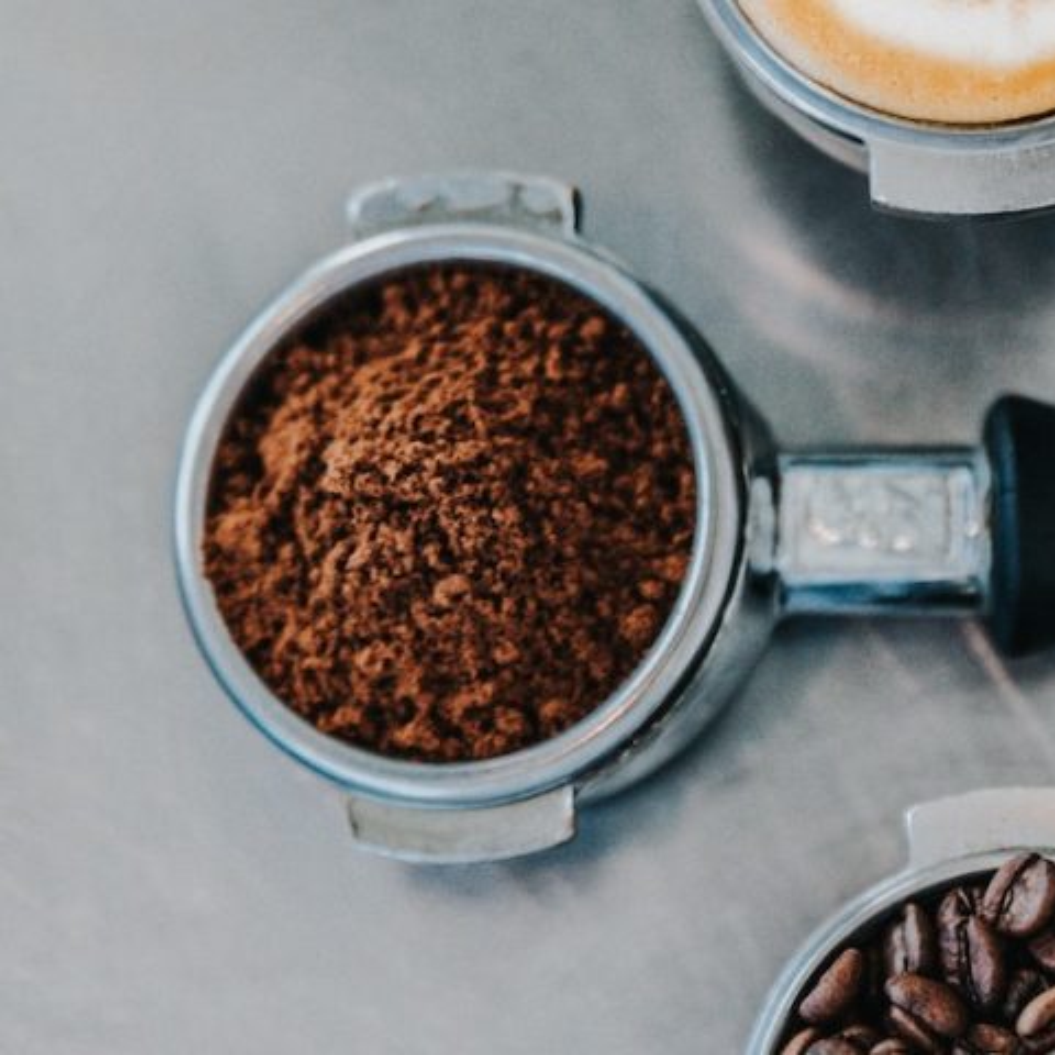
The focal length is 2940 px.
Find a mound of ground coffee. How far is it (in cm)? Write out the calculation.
Position in the image: (451, 515)
Edges: (297, 708), (605, 313)
Size in the image = √((605 - 297)² + (708 - 313)²) = 501 px
True size ≈ 5.9 cm
Depth = focal length · true size / size in the image = 2940 · 5.9 / 501 = 34.6 cm
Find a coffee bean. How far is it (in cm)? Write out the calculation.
Position in the image: (979, 965)
Edges: (972, 917), (985, 1009)
Size in the image = √((985 - 972)² + (1009 - 917)²) = 93 px
True size ≈ 1.1 cm
Depth = focal length · true size / size in the image = 2940 · 1.1 / 93 = 34.8 cm
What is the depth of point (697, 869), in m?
0.374
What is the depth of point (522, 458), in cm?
34.3
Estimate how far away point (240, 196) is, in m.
0.389
